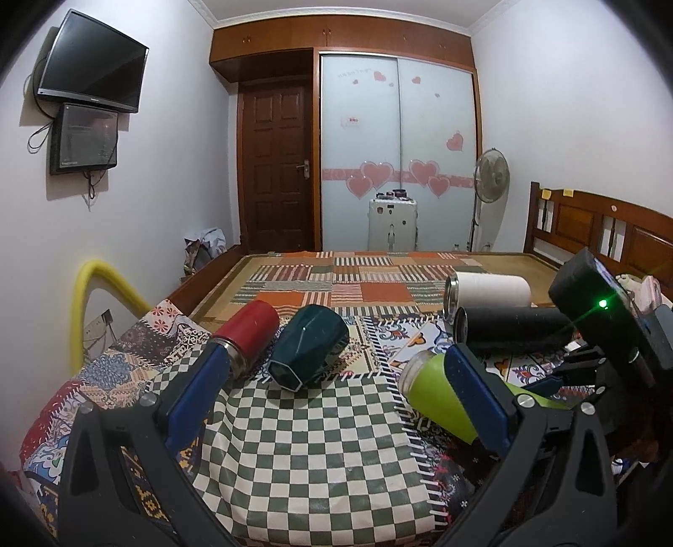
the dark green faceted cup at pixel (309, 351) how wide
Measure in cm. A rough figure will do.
7
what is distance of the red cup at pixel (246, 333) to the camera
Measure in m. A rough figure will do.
0.28
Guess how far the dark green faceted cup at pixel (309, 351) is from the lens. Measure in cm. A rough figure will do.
25
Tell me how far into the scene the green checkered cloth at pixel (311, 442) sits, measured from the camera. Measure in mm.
192
